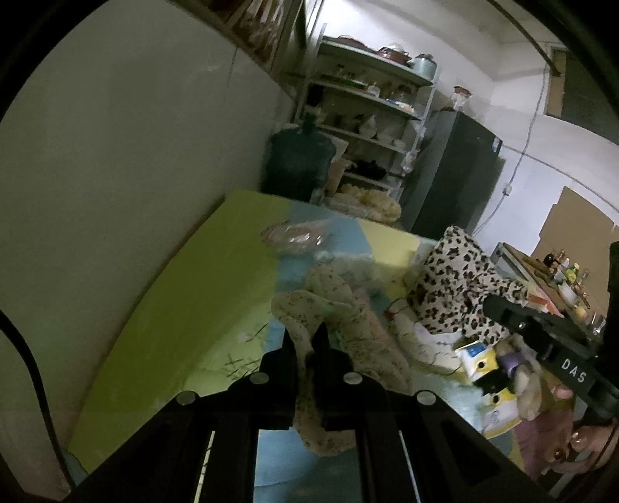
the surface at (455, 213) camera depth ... 72.5 inches.
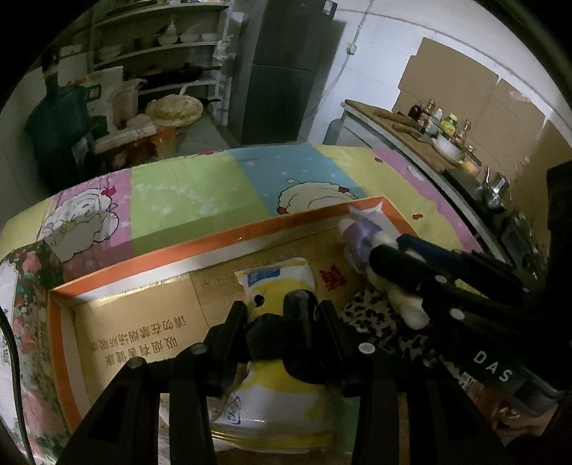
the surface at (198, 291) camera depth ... 5.5 inches.
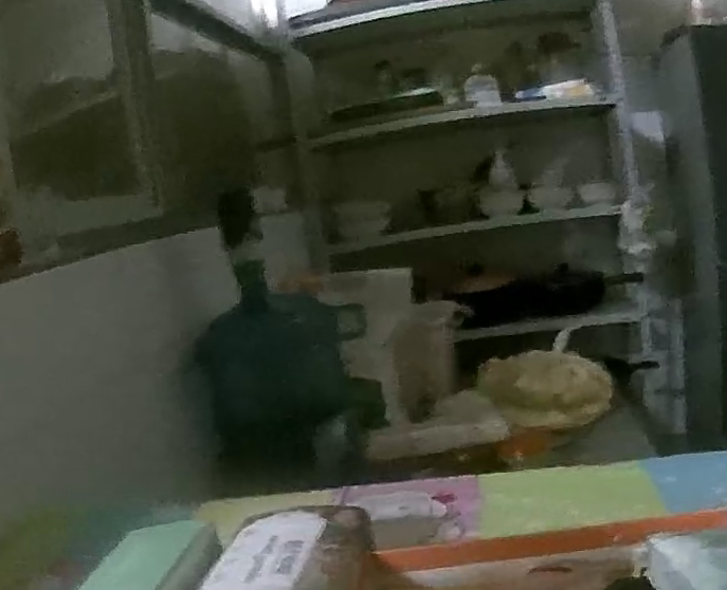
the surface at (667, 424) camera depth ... 83.8 inches.
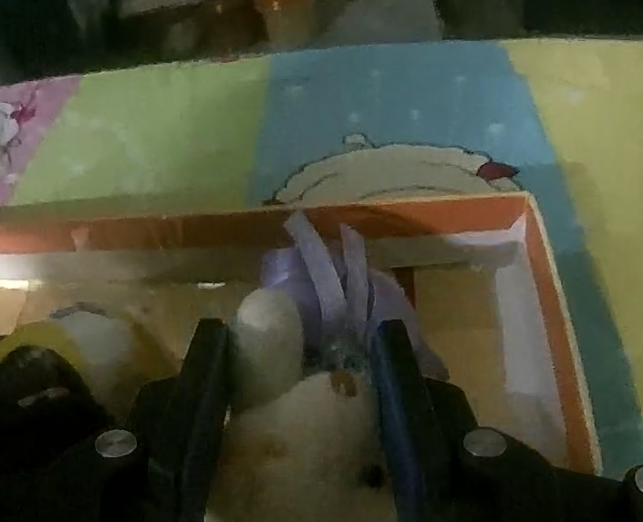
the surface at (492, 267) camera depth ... 7.3 inches.
